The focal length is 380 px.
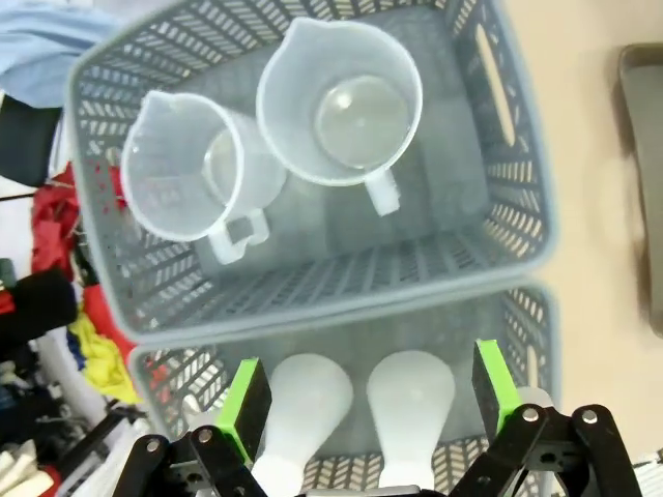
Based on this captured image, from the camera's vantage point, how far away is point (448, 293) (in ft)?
0.662

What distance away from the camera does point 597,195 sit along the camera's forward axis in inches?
11.29

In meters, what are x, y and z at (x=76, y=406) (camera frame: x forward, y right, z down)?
(1.749, -1.548, 0.909)

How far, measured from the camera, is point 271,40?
0.299 meters

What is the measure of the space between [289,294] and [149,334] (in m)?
0.108

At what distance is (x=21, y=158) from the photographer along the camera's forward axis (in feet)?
3.240

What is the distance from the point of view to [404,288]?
0.207 m

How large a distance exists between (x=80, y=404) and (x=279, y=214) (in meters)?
2.205

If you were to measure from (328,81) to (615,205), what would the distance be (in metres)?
0.289

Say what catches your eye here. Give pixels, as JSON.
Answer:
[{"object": "beakers", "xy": [339, 104]}]

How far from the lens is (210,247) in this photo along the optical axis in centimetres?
35.6

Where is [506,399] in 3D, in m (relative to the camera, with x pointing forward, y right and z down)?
(0.104, 0.054, 0.046)

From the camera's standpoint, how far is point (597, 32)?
0.816 feet

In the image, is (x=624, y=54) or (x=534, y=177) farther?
(x=624, y=54)

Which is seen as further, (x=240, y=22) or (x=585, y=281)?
(x=585, y=281)

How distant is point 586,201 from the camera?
0.291m

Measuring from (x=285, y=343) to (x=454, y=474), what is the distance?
21.6cm

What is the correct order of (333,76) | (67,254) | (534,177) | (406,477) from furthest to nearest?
(67,254), (333,76), (406,477), (534,177)
